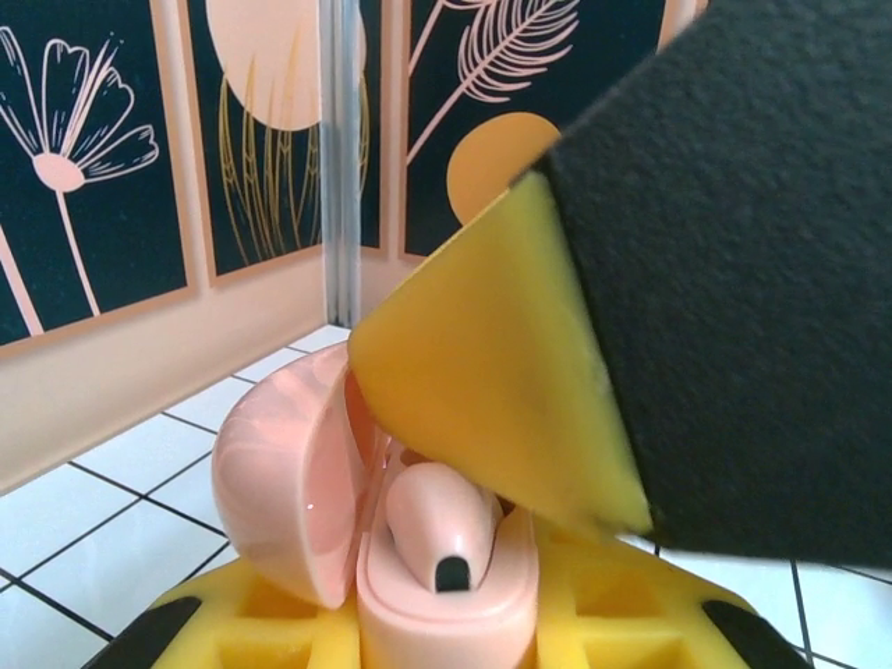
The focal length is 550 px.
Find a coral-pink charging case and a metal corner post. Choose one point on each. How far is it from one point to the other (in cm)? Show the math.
Coral-pink charging case: pixel (443, 613), depth ≈ 5.5 cm
Metal corner post: pixel (337, 155), depth ≈ 78.8 cm
Difference in the image plane ≈ 32.6 cm
Depth difference = 78.8 - 5.5 = 73.3 cm
Distance = √(difference in the image plane² + depth difference²) = √(32.6² + 73.3²) = 80.2 cm
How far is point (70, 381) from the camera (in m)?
0.519
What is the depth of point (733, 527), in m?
0.045
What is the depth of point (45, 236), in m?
0.473
